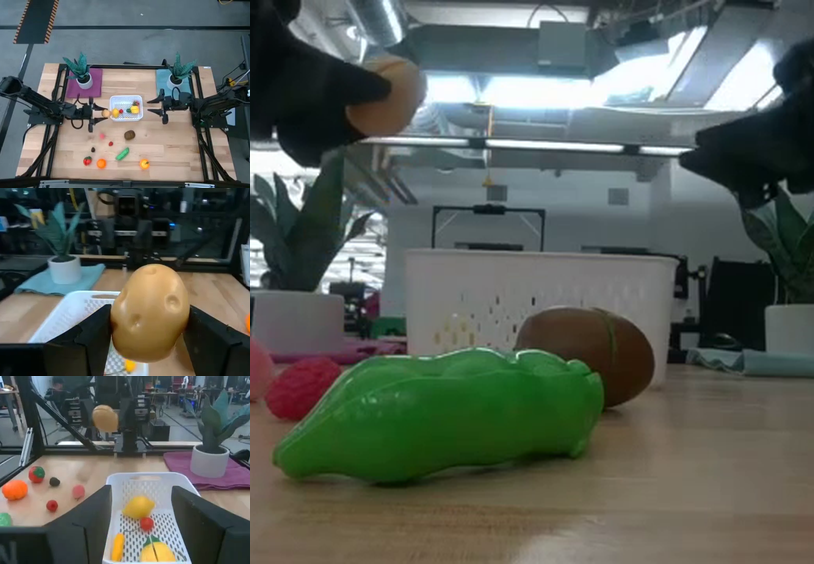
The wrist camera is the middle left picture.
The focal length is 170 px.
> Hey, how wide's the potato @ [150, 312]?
approx. 3.8 cm
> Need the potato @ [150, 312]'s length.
approx. 5.4 cm
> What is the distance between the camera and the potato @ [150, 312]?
approx. 8.1 cm
